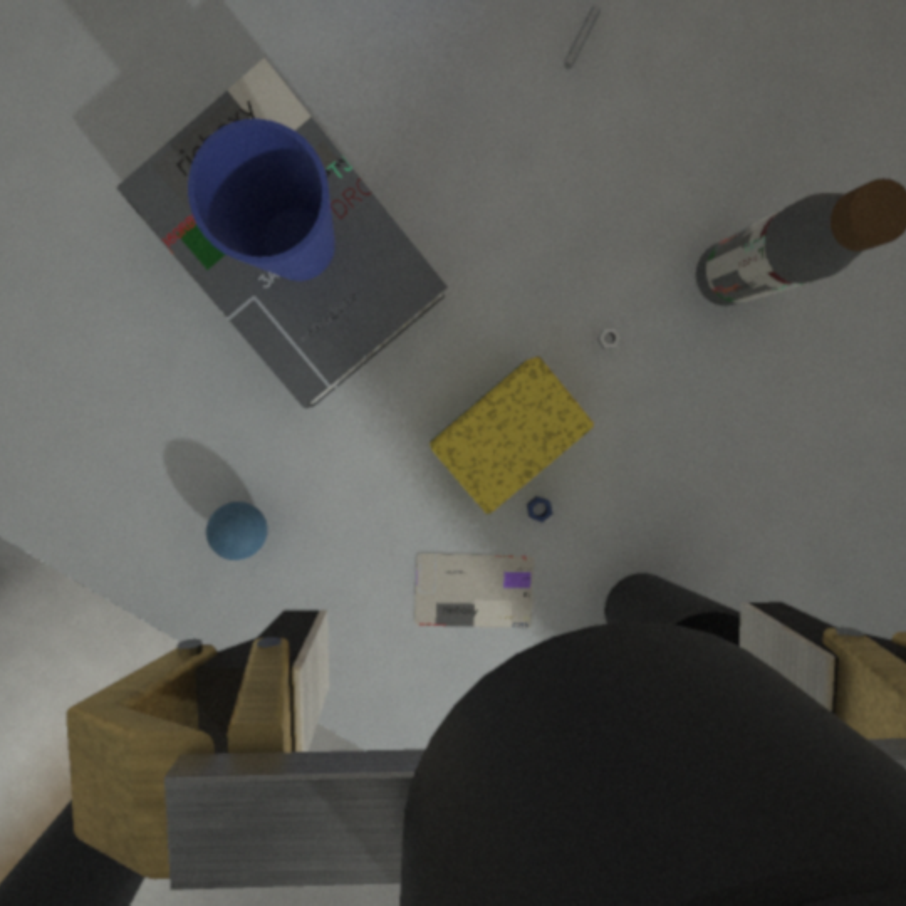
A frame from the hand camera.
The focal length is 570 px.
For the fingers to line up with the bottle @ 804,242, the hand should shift 0.172 m right.
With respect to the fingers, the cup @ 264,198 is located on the left.
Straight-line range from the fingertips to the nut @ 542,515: 0.276 m.
